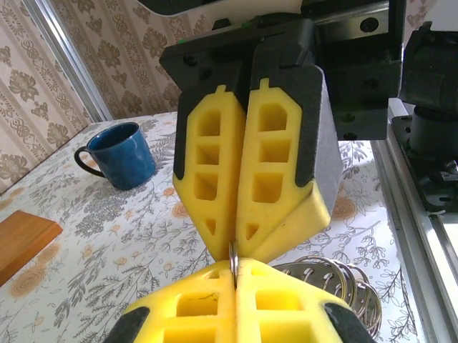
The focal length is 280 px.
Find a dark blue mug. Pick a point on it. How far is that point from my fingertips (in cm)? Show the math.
Where the fingertips would meet: at (236, 273), depth ≈ 9.4 cm
Dark blue mug: at (119, 150), depth ≈ 42.2 cm
Ahead = object depth - fingertip depth = 42.2 - 9.4 = 32.8 cm
Right of the fingertips ≈ -17.1 cm
Down from the fingertips ≈ -6.7 cm
Straight-line distance = √(ahead² + right² + down²) = √(32.8² + (-17.1)² + (-6.7)²) = 37.6 cm
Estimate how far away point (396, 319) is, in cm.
22.1
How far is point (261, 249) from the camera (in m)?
0.09
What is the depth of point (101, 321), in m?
0.28
